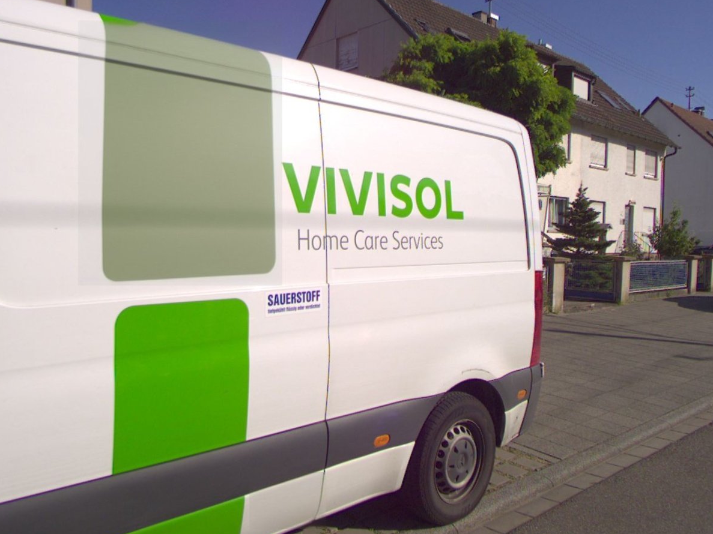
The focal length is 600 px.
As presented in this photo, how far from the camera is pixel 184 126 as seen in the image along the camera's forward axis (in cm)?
213

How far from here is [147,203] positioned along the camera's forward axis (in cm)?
204

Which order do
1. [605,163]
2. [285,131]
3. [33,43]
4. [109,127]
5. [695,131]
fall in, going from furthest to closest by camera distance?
[695,131] → [605,163] → [285,131] → [109,127] → [33,43]

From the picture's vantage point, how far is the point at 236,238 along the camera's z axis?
225 centimetres

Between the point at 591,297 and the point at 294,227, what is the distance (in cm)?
1270

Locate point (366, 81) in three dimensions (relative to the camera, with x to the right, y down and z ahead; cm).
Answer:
(4, -85, 281)

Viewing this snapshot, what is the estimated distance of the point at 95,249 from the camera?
1900 millimetres

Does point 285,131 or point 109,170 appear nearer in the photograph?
point 109,170

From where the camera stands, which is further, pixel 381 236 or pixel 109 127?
pixel 381 236

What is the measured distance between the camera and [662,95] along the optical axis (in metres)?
41.6

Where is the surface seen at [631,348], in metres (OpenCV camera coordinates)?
(3.61, 1.03, 8.25)

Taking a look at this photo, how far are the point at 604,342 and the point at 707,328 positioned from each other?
3.03 m

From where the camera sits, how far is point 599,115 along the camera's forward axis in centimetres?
2415

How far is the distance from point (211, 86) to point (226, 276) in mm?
704

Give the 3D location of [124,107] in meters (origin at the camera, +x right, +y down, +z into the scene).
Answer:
(-0.79, -0.53, 1.96)

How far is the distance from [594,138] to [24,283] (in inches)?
1038

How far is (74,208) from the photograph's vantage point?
1856 millimetres

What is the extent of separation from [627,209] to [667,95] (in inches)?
742

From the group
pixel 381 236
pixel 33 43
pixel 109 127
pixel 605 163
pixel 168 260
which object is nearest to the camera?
pixel 33 43

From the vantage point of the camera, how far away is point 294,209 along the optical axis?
8.19ft

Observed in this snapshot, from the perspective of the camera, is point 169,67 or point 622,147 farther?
point 622,147

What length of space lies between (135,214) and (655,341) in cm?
855

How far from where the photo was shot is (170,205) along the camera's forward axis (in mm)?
2087
